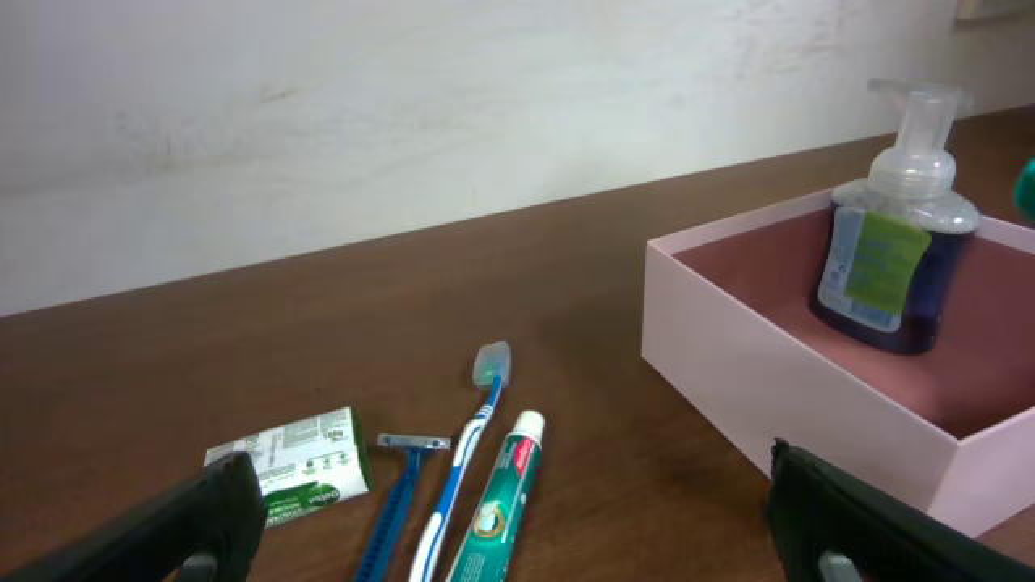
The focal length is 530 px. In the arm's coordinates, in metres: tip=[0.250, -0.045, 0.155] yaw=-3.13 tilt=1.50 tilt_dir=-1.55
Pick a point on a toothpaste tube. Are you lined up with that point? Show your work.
Toothpaste tube: at (505, 487)
Going straight down, the gripper lands: below the picture
Error right in the picture ≈ -0.021 m
Error up in the picture ≈ 0.119 m
Picture right, in the arm's axes = (cos(yaw), sin(yaw)) = (cos(-3.13), sin(-3.13)) = (-1.000, -0.012)
Picture up, in the arm's axes = (-sin(yaw), cos(yaw)) = (0.012, -1.000)
Move = error right · picture right + error up · picture up = -0.021 · (-1.000, -0.012) + 0.119 · (0.012, -1.000) = (0.022, -0.119) m
Goal = tip + move = (0.250, -0.045) + (0.022, -0.119) = (0.272, -0.164) m
Distance to move = √(0.022² + (-0.119)²) = 0.121 m
Lined up (within 0.02 m)? 0.121 ≥ 0.02, so no
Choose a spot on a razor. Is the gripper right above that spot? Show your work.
Razor: at (408, 445)
Going straight down, the gripper lands: below the picture
Error right in the picture ≈ -0.080 m
Error up in the picture ≈ 0.158 m
Picture right, in the arm's axes = (cos(yaw), sin(yaw)) = (cos(-3.13), sin(-3.13)) = (-1.000, -0.012)
Picture up, in the arm's axes = (-sin(yaw), cos(yaw)) = (0.012, -1.000)
Move = error right · picture right + error up · picture up = -0.080 · (-1.000, -0.012) + 0.158 · (0.012, -1.000) = (0.082, -0.157) m
Goal = tip + move = (0.250, -0.045) + (0.082, -0.157) = (0.332, -0.202) m
Distance to move = √(0.082² + (-0.157)²) = 0.177 m
Lined up (within 0.02 m)? 0.177 ≥ 0.02, so no
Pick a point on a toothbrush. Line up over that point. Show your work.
Toothbrush: at (487, 371)
Going straight down, the gripper lands: below the picture
Error right in the picture ≈ -0.037 m
Error up in the picture ≈ 0.225 m
Picture right, in the arm's axes = (cos(yaw), sin(yaw)) = (cos(-3.13), sin(-3.13)) = (-1.000, -0.012)
Picture up, in the arm's axes = (-sin(yaw), cos(yaw)) = (0.012, -1.000)
Move = error right · picture right + error up · picture up = -0.037 · (-1.000, -0.012) + 0.225 · (0.012, -1.000) = (0.040, -0.225) m
Goal = tip + move = (0.250, -0.045) + (0.040, -0.225) = (0.290, -0.270) m
Distance to move = √(0.040² + (-0.225)²) = 0.229 m
Lined up already (within 0.02 m)? 0.229 ≥ 0.02, so no
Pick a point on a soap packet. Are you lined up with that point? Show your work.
Soap packet: at (293, 461)
Going straight down, the gripper lands: below the picture
Error right in the picture ≈ -0.138 m
Error up in the picture ≈ 0.137 m
Picture right, in the arm's axes = (cos(yaw), sin(yaw)) = (cos(-3.13), sin(-3.13)) = (-1.000, -0.012)
Picture up, in the arm's axes = (-sin(yaw), cos(yaw)) = (0.012, -1.000)
Move = error right · picture right + error up · picture up = -0.138 · (-1.000, -0.012) + 0.137 · (0.012, -1.000) = (0.140, -0.135) m
Goal = tip + move = (0.250, -0.045) + (0.140, -0.135) = (0.390, -0.180) m
Distance to move = √(0.140² + (-0.135)²) = 0.194 m
Lined up (within 0.02 m)? 0.194 ≥ 0.02, so no
